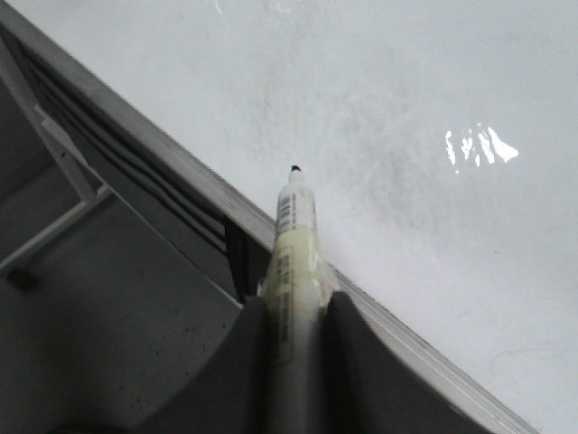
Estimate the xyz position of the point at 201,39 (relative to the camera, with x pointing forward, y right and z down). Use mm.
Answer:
(309, -63, -117)

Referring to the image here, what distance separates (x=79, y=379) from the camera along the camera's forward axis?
1054 millimetres

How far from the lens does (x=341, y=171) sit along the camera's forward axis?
0.274 meters

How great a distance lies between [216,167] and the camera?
12.63 inches

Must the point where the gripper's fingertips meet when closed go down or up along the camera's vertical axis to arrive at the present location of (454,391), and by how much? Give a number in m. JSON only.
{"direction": "down", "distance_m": 0.074}

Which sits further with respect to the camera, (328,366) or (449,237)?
(449,237)

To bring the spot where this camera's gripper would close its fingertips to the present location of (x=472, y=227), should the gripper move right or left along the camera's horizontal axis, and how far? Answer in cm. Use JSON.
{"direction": "right", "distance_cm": 9.7}

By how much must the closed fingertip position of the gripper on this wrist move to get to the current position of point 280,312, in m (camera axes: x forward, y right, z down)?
(-0.002, -0.004, -0.004)

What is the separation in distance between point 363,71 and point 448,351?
0.169 m

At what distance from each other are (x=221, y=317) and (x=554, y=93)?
3.382 feet

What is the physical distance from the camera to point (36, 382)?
3.436ft

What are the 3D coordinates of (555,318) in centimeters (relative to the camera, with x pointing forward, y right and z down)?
(22.7, 13.4, 5.6)

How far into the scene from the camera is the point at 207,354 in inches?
42.90

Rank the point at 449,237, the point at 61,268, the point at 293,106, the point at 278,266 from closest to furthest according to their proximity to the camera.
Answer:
the point at 278,266
the point at 449,237
the point at 293,106
the point at 61,268

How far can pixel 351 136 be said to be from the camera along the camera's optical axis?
10.48 inches

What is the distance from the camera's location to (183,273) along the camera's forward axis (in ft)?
3.915

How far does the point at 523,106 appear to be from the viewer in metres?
0.218

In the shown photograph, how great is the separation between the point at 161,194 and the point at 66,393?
74.9 centimetres

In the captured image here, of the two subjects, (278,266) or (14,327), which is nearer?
(278,266)

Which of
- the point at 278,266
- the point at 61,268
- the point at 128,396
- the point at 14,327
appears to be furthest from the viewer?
the point at 61,268

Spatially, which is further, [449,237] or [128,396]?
[128,396]

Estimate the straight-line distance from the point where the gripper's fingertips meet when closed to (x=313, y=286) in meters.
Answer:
0.013

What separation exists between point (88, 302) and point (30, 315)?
141 millimetres

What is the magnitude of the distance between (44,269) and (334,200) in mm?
1159

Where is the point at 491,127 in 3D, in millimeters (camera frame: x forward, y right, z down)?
(227, 101, -41)

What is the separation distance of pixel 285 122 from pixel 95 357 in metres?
1.016

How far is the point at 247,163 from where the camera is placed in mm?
308
